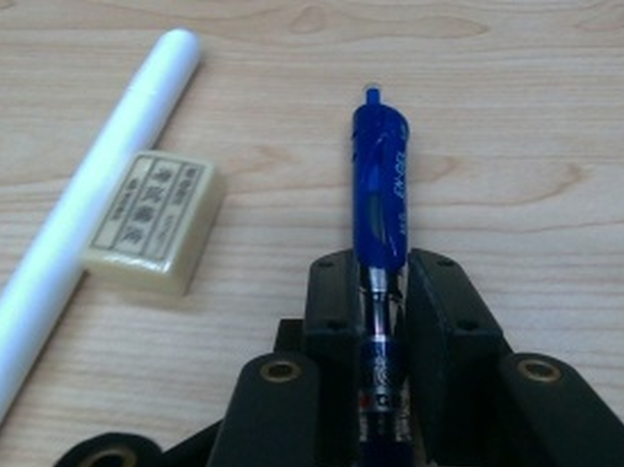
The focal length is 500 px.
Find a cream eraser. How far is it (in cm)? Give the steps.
Pixel: (153, 219)
Endpoints: (131, 285), (180, 155)
Size in pixels = √((180 - 131)² + (285 - 155)²) = 139 px
Physical size ≈ 3.4 cm
Depth = focal length × physical size / size in pixels = 500 × 3.4 / 139 = 12.2 cm
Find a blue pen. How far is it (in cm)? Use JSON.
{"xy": [381, 215], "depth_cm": 9.9}
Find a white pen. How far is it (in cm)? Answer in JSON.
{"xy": [42, 274], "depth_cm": 10.9}
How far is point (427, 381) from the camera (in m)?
0.083
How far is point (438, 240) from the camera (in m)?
0.123
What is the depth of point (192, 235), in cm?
11.4
